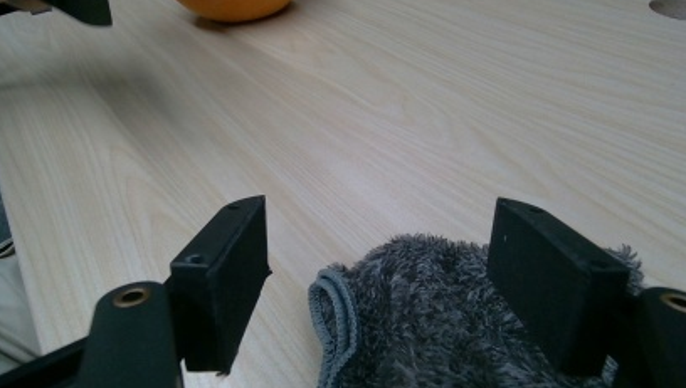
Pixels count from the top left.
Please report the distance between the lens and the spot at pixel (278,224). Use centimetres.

19.8 centimetres

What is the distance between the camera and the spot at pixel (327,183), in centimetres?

21.5 centimetres

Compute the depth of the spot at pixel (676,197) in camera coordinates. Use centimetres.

18.8 centimetres

